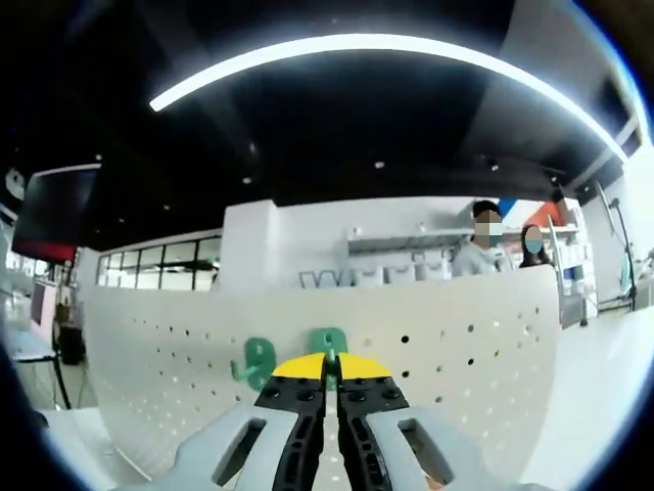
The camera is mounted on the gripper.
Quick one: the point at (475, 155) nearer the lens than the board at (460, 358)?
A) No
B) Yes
A) No
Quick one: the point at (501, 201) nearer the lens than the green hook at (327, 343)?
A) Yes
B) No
B) No
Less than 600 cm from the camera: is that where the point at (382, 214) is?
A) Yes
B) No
A) Yes
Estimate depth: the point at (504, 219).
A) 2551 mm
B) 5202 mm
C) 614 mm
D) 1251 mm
A) 2551 mm
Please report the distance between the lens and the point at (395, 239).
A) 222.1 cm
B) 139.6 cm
A) 222.1 cm
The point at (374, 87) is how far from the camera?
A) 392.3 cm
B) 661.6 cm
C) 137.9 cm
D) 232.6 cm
C) 137.9 cm
